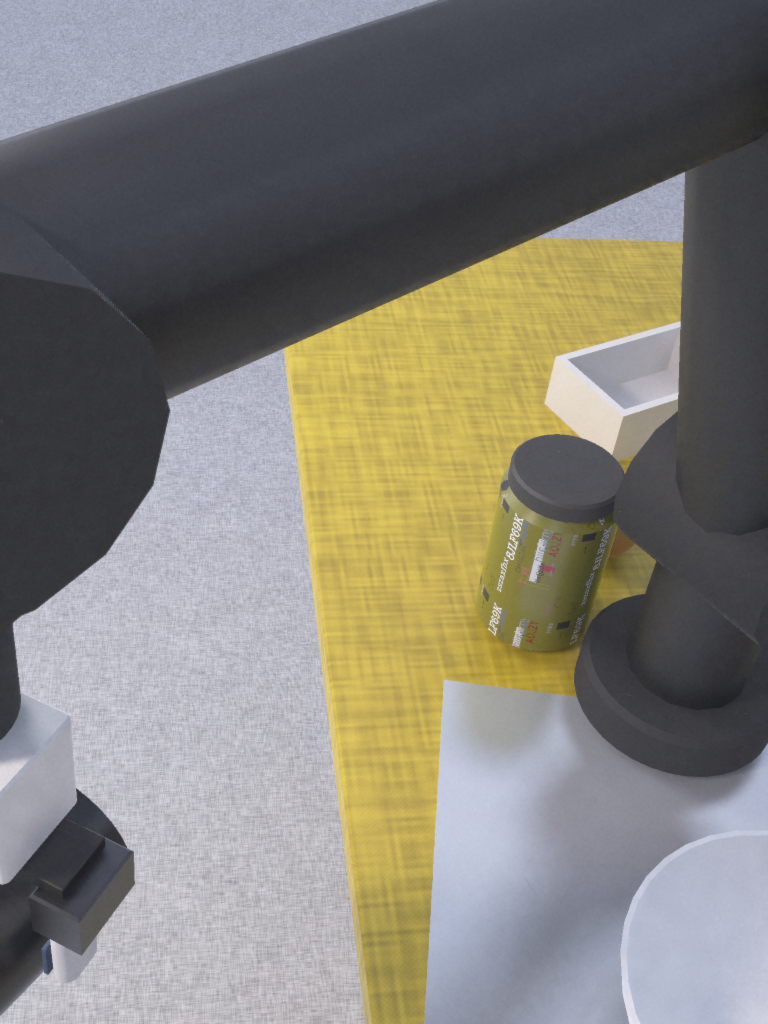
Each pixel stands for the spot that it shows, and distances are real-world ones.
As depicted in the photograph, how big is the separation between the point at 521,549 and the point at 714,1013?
28.5 centimetres

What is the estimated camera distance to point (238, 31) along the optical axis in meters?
3.780

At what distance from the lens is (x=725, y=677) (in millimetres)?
732

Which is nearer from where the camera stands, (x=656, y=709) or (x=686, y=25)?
(x=686, y=25)

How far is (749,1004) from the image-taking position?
642mm

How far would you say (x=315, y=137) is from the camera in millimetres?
313

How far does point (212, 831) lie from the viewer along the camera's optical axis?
1650 mm

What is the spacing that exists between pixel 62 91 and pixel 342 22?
1049 mm

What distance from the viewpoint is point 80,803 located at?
46.8 centimetres

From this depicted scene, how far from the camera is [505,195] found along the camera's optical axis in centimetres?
34.7

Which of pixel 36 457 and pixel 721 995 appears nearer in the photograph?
pixel 36 457

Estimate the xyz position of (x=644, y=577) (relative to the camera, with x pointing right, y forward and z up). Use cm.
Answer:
(19.1, 89.0, -4.8)

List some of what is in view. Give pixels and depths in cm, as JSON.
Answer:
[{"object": "jar", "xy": [548, 542], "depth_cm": 75.2}]

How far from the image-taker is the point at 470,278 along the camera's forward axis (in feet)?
3.878

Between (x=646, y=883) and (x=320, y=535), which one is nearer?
(x=646, y=883)

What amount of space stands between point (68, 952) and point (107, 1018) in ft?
3.723

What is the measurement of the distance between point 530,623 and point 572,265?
21.19 inches

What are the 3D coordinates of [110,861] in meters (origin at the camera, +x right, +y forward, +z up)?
(-0.092, 0.411, -0.118)
